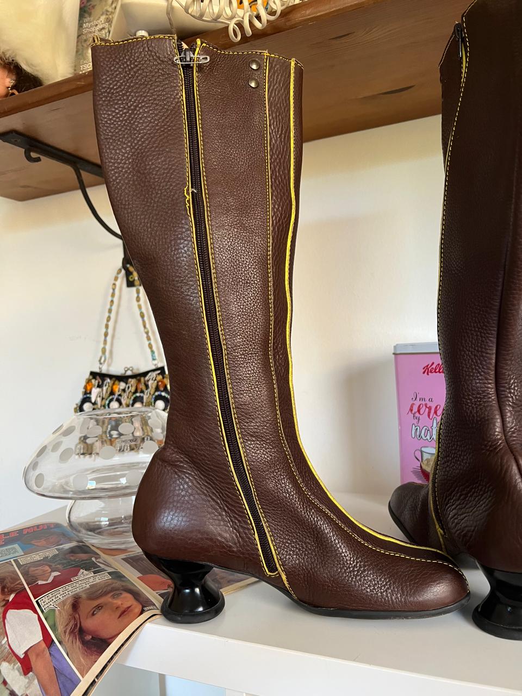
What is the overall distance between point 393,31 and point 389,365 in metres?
0.46

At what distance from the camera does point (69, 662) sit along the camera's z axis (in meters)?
0.41

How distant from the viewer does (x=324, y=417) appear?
0.88m

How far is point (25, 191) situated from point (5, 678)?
0.87m

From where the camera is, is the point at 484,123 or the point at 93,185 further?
the point at 93,185

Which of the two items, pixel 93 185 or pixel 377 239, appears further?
pixel 93 185

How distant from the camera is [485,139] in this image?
40 cm

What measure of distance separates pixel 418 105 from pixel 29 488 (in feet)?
2.40

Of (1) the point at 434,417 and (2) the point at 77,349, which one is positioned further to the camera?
(2) the point at 77,349

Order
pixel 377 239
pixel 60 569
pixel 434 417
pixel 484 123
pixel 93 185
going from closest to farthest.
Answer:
pixel 484 123, pixel 60 569, pixel 434 417, pixel 377 239, pixel 93 185

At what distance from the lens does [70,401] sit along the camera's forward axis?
3.42ft

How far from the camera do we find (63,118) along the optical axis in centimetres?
74

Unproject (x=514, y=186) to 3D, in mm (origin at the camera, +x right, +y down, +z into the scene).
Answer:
(179, -114, 376)

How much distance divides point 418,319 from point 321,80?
365 millimetres

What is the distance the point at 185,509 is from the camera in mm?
437

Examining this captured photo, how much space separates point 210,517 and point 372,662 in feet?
0.52

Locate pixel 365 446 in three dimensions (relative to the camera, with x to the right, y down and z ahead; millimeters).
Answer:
(167, 157, 854)

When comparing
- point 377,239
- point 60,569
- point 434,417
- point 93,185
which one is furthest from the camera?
point 93,185

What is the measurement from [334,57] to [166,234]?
0.35m

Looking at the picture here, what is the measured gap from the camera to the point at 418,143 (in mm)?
804

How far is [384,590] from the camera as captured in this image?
1.36 feet

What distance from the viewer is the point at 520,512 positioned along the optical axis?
1.21 feet

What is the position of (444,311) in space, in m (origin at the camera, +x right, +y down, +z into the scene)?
(0.16, -0.03, 0.46)
